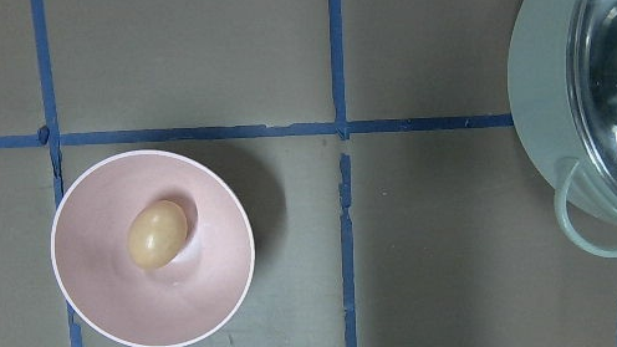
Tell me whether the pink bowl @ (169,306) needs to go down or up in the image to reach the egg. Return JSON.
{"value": "up"}
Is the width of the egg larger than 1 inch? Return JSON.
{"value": true}
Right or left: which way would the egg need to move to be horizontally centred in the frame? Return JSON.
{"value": "right"}
